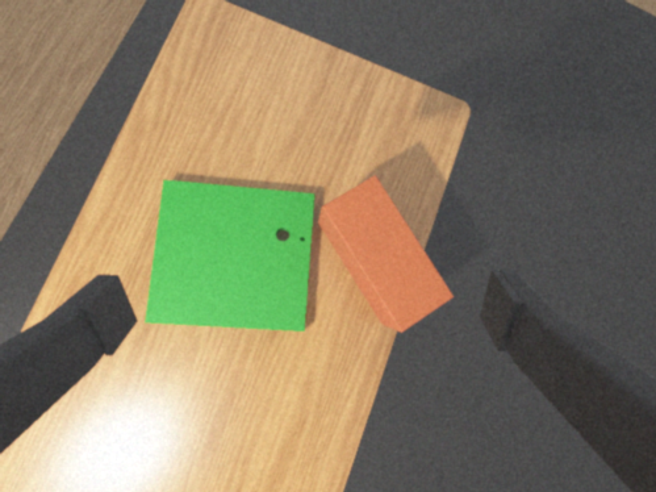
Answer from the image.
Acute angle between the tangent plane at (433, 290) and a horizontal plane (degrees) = 0°
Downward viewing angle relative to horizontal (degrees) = 81°
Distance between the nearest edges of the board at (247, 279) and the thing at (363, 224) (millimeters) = 5mm
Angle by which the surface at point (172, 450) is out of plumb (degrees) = 90°
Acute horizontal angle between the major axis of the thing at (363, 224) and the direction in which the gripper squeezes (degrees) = 58°
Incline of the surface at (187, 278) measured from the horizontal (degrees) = 0°
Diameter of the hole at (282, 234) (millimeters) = 11mm
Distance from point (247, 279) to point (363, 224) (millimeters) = 101mm
